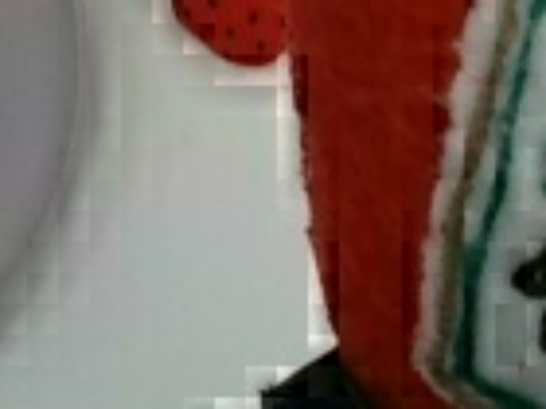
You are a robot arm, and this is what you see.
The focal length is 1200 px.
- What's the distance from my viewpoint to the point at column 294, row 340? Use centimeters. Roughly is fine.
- 38 cm.
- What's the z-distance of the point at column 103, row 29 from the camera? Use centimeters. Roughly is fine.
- 39 cm.
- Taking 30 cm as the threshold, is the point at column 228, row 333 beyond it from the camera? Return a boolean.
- True
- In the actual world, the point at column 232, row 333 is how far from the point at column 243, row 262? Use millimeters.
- 22 mm.
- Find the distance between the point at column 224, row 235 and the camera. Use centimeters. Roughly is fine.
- 39 cm.
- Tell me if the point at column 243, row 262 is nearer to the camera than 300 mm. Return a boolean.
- False
